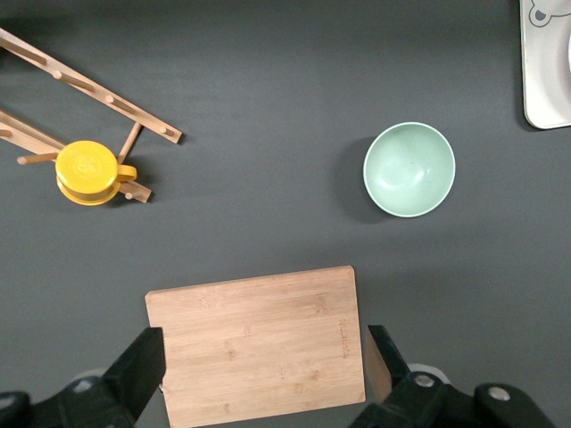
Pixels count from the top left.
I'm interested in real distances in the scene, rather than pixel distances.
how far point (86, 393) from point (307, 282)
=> 46.2 cm
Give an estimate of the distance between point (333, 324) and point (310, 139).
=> 29.8 cm
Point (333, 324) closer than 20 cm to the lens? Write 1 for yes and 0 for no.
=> 0
